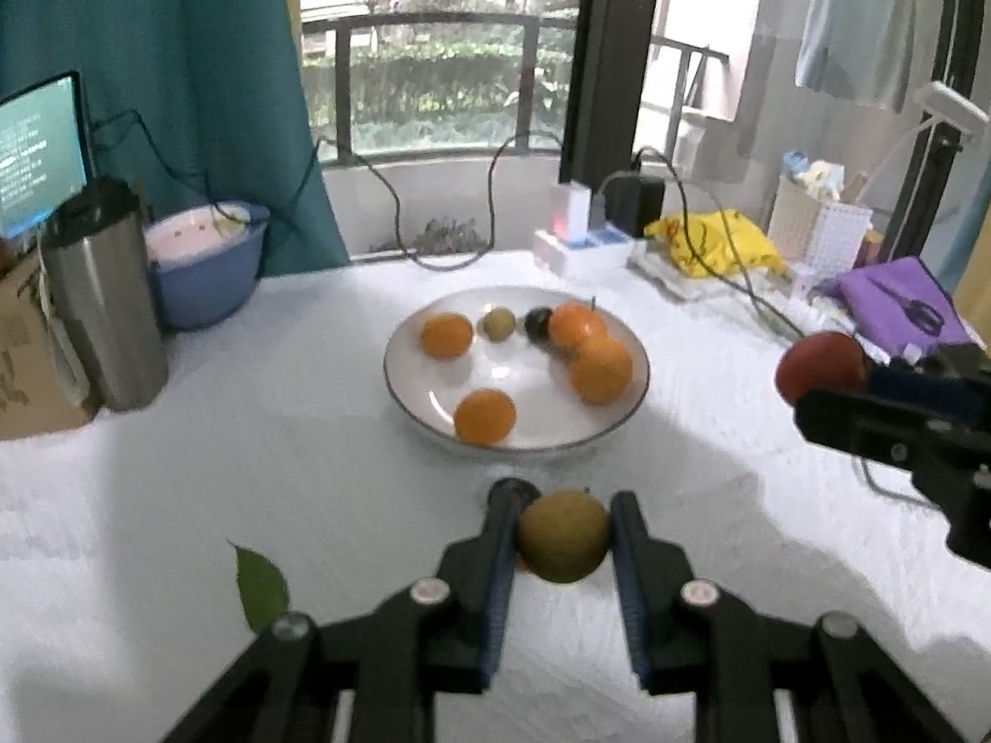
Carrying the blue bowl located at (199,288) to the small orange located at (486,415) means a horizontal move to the right in the frame.
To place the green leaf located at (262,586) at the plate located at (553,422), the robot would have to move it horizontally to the right in the image.
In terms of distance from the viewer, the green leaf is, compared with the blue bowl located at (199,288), closer.
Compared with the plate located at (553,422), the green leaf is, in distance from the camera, closer.
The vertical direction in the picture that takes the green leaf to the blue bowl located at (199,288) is up.
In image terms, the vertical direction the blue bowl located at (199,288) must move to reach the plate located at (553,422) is down.
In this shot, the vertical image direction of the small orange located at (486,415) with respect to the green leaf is up.
